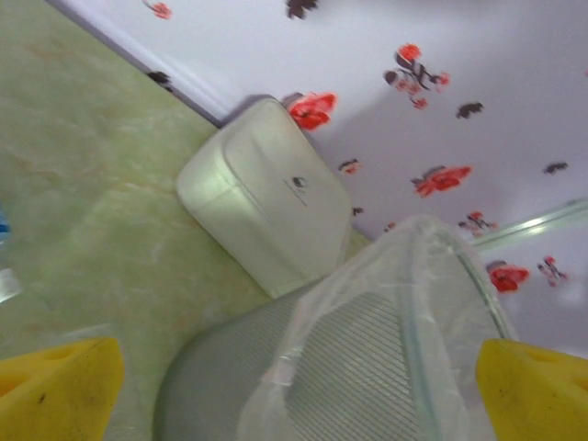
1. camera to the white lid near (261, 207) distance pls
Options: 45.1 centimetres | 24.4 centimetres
45.1 centimetres
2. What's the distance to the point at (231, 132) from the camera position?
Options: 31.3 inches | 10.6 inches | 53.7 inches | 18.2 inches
18.2 inches
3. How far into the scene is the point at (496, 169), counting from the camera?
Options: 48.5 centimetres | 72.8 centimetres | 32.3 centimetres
72.8 centimetres
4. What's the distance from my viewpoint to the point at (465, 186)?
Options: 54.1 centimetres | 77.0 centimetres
77.0 centimetres
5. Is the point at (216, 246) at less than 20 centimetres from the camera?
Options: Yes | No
No
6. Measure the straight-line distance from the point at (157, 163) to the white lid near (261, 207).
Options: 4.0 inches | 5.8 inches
5.8 inches
